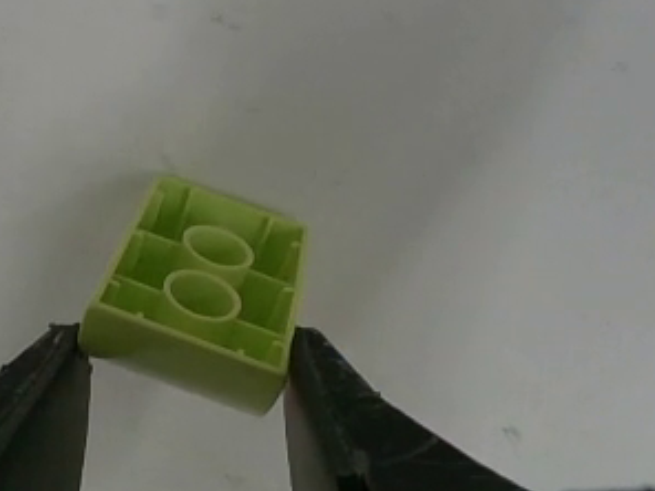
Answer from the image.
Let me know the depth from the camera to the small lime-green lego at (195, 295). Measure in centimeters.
13.9 cm

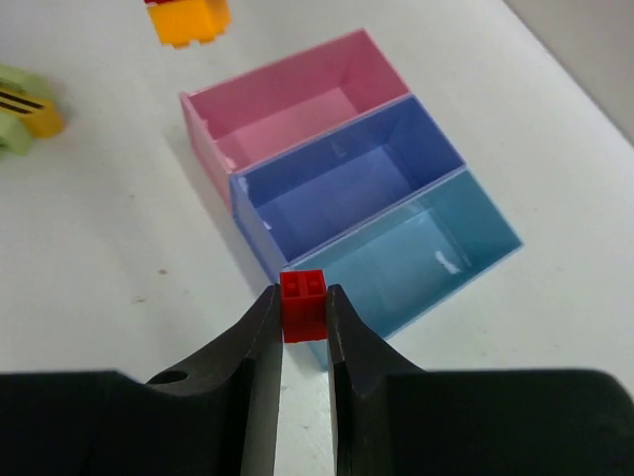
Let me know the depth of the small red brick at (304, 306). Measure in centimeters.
12.5 cm

